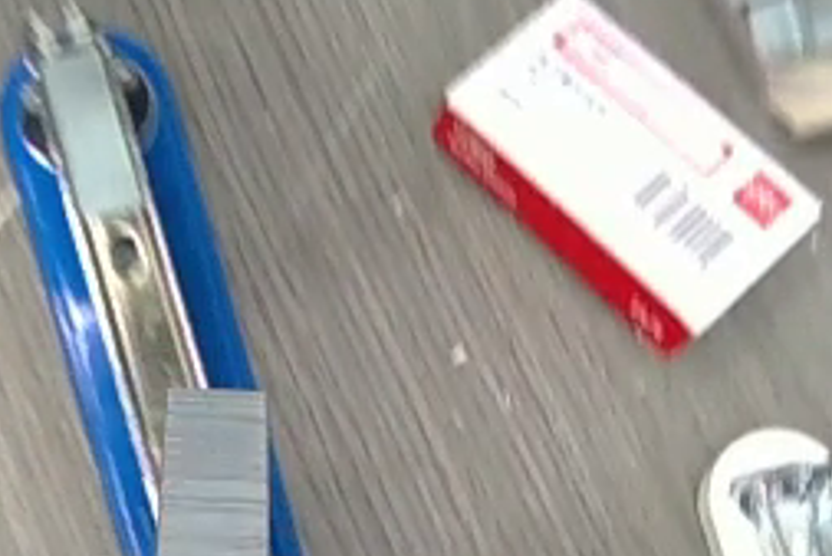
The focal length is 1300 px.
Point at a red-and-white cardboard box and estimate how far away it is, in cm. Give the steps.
Pixel: (570, 123)
Edge pixels: (494, 50), (748, 284)
Span in pixels = √((748 - 494)² + (284 - 50)²) = 345 px
True span ≈ 6.8 cm
Depth = focal length · true span / span in pixels = 1300 · 6.8 / 345 = 25.6 cm
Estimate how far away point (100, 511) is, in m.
0.26
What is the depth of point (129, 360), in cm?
23.3
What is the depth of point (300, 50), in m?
0.28
